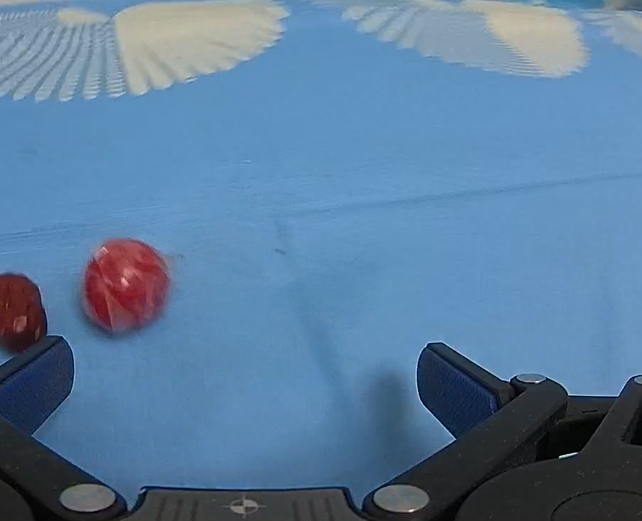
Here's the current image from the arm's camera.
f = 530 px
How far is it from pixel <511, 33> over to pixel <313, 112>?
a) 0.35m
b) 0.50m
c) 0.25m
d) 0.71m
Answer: c)
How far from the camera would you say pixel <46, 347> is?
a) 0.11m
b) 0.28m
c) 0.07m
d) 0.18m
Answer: a)
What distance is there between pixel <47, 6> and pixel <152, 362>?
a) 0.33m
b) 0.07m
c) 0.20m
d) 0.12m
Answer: a)
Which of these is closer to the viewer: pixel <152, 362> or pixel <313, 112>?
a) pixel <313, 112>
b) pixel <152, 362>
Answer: b)
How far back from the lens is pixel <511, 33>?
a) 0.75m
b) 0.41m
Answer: b)
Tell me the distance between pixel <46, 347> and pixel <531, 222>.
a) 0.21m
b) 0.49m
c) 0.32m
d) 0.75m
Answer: a)
